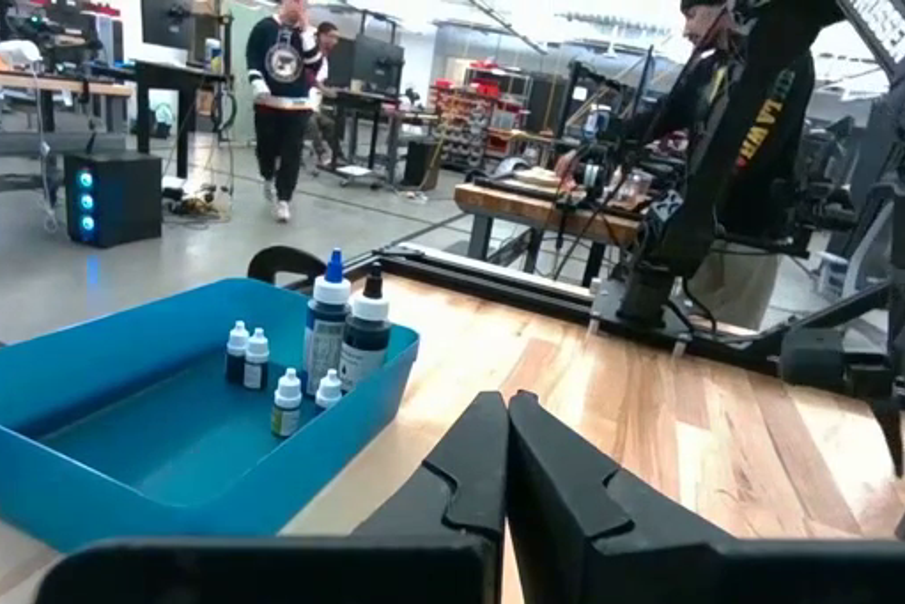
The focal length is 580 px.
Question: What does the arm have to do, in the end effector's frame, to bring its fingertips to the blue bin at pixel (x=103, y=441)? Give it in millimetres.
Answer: 241 mm left, 142 mm down, 222 mm forward

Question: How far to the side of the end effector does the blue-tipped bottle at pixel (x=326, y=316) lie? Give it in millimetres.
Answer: 112 mm left

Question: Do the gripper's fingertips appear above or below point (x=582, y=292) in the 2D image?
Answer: below

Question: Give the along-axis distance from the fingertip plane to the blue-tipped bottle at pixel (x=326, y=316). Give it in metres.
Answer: approx. 0.313 m

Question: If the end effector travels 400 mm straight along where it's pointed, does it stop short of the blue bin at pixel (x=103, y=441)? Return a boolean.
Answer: false

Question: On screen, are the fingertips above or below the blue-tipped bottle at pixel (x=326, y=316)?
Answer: below

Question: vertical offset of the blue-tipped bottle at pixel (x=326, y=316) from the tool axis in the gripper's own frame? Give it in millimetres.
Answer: 87 mm down

